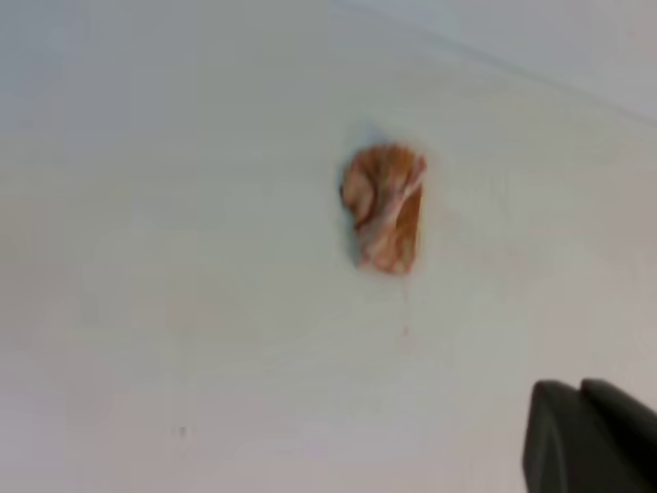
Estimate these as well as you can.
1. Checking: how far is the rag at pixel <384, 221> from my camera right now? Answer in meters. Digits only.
0.475
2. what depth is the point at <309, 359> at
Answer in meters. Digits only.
0.472
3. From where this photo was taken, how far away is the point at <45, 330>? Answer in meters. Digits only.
0.474
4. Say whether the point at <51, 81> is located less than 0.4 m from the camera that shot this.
no
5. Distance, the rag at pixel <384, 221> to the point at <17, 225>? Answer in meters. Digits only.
0.286
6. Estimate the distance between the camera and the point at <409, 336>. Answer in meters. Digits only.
0.478
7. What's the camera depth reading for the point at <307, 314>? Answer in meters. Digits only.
0.479
